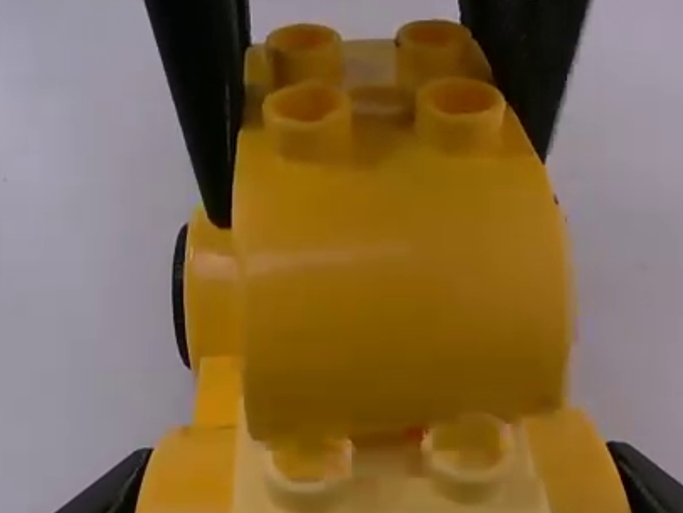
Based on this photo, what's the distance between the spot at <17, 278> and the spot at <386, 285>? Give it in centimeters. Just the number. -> 10.3
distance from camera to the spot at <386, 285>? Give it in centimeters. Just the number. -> 6.8
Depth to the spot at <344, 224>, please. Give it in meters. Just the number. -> 0.070
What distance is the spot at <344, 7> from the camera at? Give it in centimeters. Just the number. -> 22.8
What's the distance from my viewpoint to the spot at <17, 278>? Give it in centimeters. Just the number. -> 14.2
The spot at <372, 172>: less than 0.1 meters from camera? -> yes
